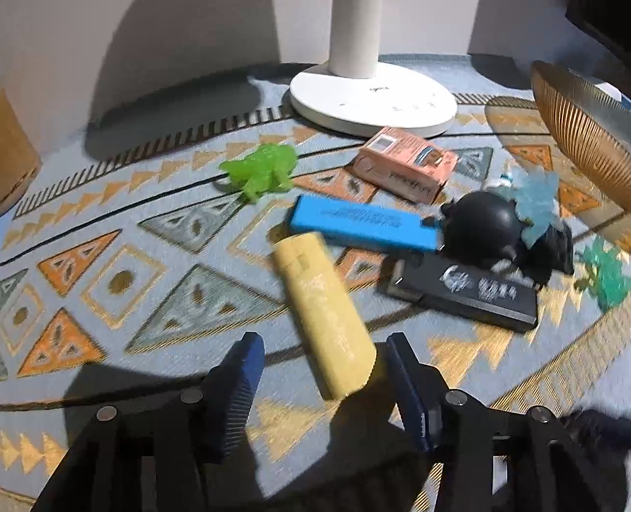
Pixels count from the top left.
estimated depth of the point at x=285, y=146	0.177 metres
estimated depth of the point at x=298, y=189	0.182 metres
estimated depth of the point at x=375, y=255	0.153 metres
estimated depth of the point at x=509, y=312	0.119 metres
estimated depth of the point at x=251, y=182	0.169 metres
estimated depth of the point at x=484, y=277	0.129 metres
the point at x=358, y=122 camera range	0.202 metres
